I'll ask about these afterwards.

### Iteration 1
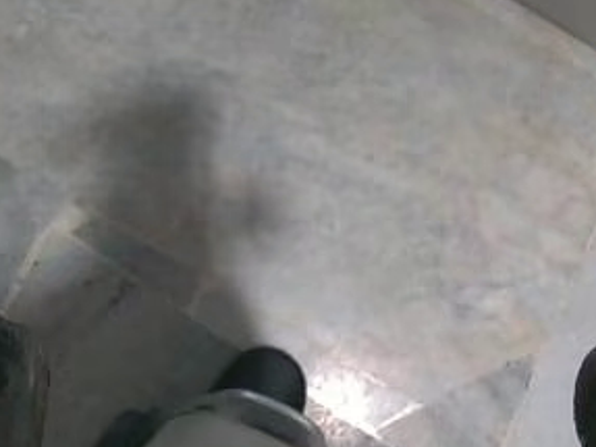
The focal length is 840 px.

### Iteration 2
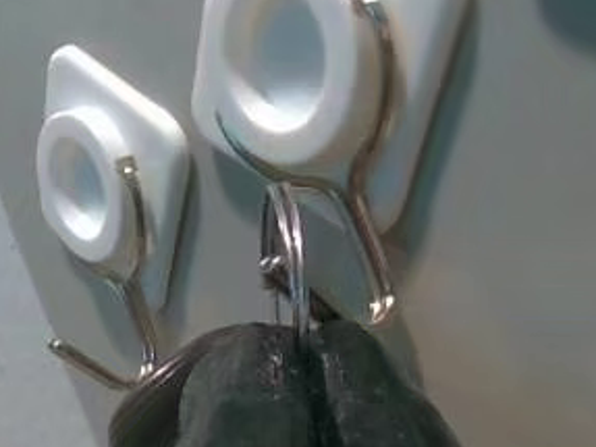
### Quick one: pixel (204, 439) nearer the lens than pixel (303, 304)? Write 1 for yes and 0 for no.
1

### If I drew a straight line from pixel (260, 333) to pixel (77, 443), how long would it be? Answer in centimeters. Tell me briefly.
I'd say 13.7 cm.

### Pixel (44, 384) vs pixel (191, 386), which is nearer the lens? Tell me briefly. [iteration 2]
The closer one is pixel (191, 386).

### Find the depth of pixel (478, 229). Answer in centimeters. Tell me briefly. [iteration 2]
It's roughly 10.7 cm from the lens.

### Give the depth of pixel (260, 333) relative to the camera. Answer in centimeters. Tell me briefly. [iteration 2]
About 10.1 cm from the camera.

